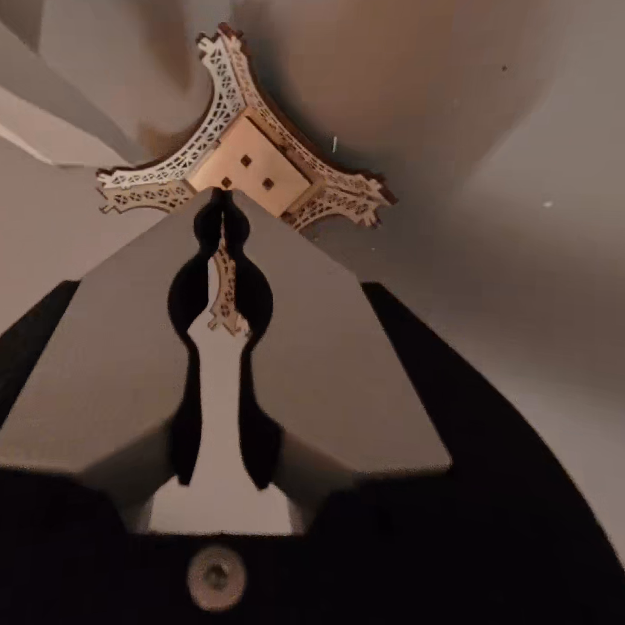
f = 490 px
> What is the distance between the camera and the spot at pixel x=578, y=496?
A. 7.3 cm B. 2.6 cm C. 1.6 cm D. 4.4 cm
A
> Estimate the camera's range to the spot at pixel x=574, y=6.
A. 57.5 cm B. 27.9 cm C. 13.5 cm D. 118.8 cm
C
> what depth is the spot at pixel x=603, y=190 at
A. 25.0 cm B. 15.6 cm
B
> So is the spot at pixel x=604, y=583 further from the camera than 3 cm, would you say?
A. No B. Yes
B
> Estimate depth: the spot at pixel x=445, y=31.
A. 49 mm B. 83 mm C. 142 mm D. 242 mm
C
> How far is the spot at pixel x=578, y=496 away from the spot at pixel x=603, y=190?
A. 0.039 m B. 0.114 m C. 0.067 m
B
